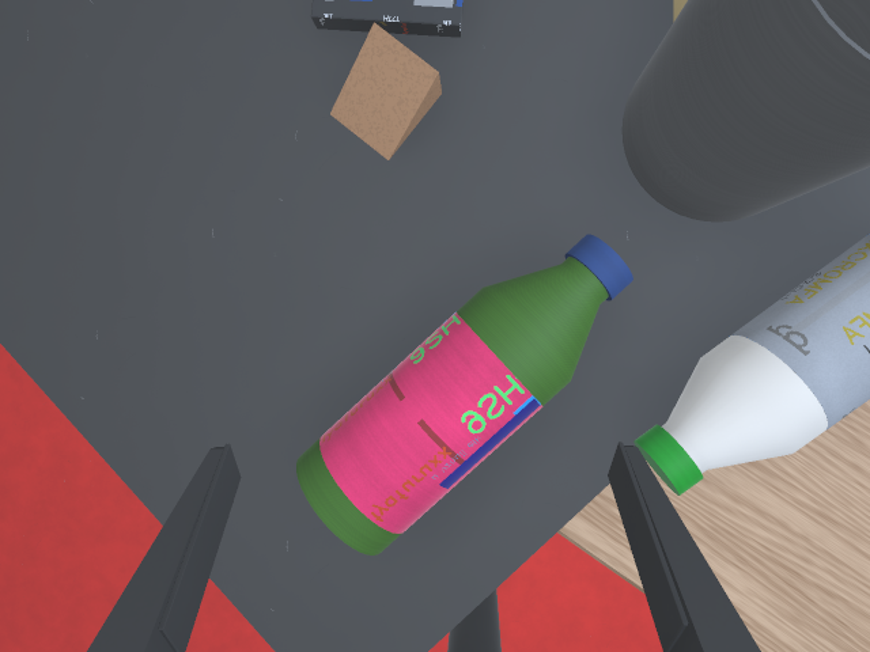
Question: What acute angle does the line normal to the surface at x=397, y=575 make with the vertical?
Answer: 0 deg.

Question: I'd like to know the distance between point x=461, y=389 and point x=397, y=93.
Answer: 15.5 cm.

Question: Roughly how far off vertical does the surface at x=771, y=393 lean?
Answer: 75 deg.

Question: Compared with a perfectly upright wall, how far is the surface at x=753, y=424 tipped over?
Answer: 66 deg.

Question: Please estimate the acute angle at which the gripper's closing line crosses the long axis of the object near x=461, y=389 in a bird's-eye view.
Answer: 43 deg.

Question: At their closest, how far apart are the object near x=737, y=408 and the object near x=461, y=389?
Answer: 4.1 cm.

